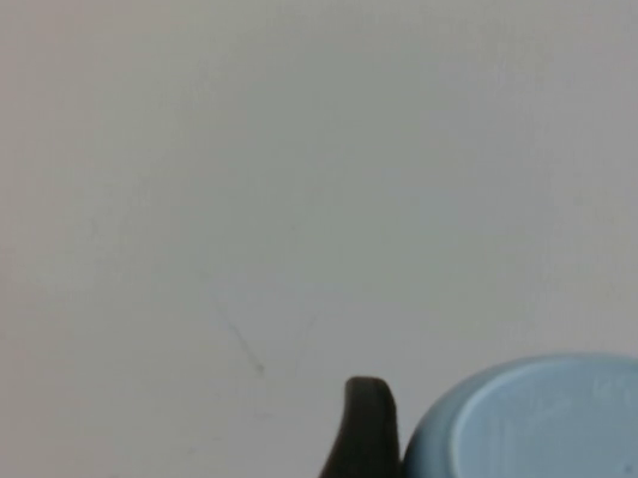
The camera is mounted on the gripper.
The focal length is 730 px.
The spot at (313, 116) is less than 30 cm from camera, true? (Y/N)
N

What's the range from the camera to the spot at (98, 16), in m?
0.46 m

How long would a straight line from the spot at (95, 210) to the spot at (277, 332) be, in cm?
15 cm

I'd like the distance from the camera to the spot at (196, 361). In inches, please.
20 in

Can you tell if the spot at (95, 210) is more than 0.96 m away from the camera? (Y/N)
N

